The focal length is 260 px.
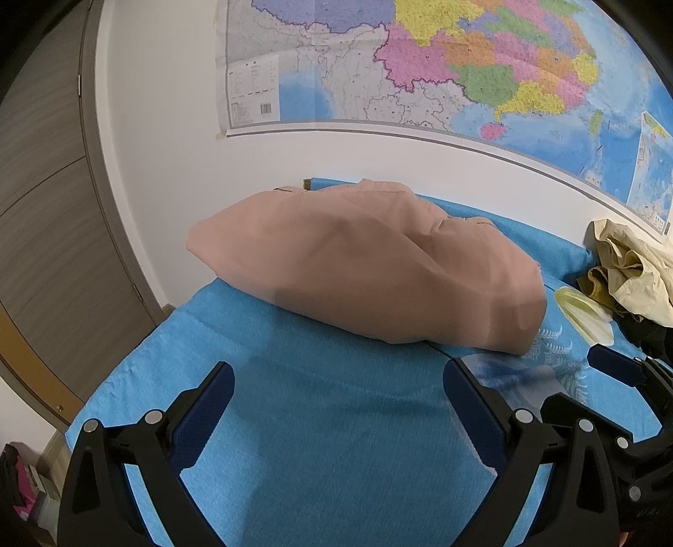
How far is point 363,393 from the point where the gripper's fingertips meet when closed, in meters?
0.07

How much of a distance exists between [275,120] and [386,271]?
1.284 feet

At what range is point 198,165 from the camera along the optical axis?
1.789ft

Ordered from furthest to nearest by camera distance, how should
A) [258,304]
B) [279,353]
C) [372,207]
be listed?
[372,207] → [258,304] → [279,353]

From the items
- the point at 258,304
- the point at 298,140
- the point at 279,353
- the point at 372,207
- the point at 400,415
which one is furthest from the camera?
the point at 298,140

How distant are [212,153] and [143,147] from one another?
0.40 m

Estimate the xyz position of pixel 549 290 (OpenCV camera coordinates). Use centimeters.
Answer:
(30.6, 0.4, 27.9)

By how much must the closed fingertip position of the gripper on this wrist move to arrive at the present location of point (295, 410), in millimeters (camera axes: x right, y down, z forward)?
(-31, 56, 44)

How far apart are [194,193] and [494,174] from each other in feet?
2.34

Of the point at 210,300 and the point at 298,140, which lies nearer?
the point at 210,300

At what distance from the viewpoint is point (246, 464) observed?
0.456ft

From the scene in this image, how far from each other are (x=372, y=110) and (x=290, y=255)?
0.28m

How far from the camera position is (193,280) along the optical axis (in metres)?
0.90

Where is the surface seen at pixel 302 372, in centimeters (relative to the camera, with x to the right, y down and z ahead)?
(-2.8, 6.8, 20.0)

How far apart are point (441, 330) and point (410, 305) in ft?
0.11

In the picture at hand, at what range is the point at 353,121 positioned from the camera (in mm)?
360

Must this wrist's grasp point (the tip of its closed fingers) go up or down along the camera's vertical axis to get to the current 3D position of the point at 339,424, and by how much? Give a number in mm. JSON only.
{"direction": "down", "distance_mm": 63}

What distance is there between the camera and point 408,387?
0.19 meters

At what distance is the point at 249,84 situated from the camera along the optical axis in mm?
369

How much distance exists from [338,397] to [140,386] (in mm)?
180

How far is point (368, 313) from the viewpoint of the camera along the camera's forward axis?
213mm

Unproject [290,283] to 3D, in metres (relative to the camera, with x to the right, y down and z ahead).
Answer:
(-0.044, -0.004, 0.238)

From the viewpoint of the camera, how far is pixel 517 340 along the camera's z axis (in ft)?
0.64

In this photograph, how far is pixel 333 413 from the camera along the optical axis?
0.569ft

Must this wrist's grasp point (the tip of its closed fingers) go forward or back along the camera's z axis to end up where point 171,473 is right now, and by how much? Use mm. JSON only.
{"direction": "back", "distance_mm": 89}

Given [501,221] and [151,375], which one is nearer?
[151,375]

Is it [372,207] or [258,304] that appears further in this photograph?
[372,207]
